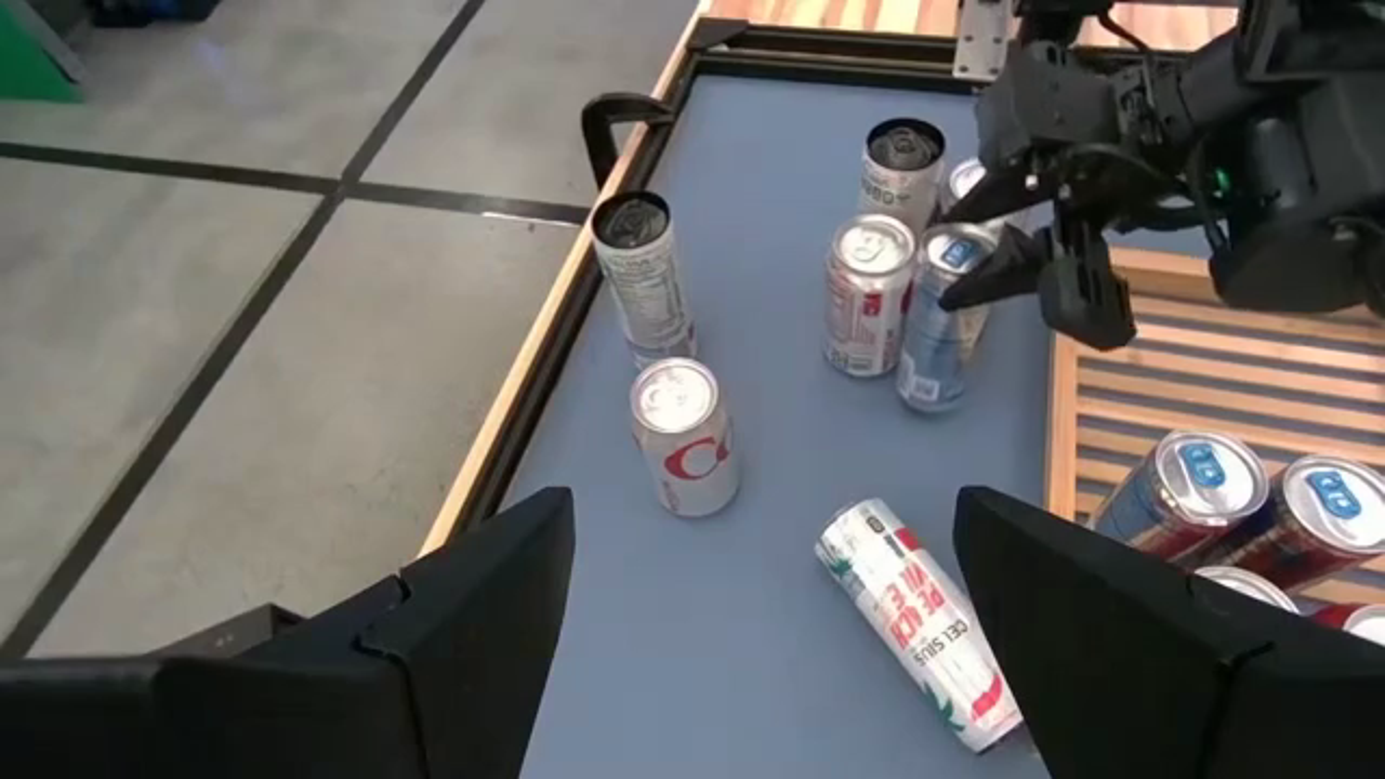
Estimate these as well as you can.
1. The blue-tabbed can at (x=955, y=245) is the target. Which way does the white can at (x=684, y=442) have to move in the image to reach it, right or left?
Right.
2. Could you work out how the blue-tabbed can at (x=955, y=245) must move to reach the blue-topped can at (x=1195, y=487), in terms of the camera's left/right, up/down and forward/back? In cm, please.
10.3 cm to the right, then 14.0 cm down, then 6.5 cm back.
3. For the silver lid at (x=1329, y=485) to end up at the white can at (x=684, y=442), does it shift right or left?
Left.
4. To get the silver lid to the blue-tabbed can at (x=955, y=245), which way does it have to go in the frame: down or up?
Up.
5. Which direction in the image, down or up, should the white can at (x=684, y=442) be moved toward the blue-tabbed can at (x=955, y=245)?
Up.
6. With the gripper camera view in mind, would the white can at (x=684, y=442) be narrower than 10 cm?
Yes.
